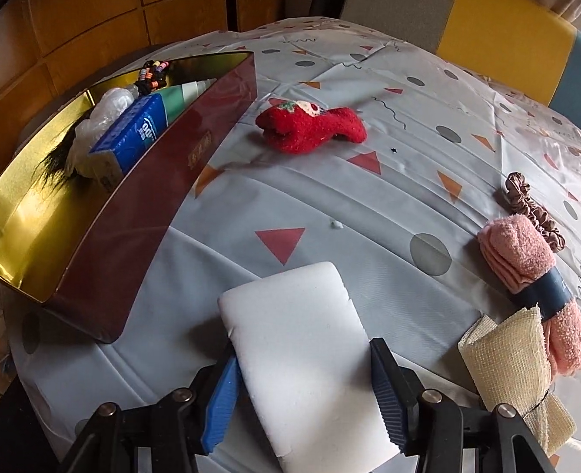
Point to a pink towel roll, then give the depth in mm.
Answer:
(529,275), 115 mm

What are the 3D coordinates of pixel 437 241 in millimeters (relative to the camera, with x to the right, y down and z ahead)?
(96, 1, 157)

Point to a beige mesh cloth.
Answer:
(512, 370)

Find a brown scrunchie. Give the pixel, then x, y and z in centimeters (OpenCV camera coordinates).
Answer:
(529, 203), at (21.7, -4.1, 17.1)

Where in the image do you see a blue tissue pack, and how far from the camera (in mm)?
(132, 133), 139 mm

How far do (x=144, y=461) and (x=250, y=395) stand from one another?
75mm

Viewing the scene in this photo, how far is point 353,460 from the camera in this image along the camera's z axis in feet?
0.25

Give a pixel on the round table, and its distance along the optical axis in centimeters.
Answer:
(395, 214), 16.7 centimeters

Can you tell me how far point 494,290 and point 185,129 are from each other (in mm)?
224

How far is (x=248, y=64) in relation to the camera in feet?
0.70

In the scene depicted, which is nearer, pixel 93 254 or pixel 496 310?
pixel 93 254

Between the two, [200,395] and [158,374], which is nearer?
[200,395]

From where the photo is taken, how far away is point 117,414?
0.06 metres

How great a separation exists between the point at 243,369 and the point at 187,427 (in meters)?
0.04

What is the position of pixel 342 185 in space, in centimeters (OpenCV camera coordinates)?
(3.5, -3.6, 18.0)

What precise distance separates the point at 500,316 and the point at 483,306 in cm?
1.6

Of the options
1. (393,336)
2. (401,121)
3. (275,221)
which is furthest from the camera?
(401,121)

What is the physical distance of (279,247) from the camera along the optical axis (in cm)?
15.0

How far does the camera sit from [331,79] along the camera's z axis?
293 millimetres

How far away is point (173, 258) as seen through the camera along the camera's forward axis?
0.14m

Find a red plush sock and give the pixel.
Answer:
(310, 125)

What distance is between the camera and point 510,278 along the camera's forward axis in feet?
0.42

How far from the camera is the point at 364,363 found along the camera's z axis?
97 mm
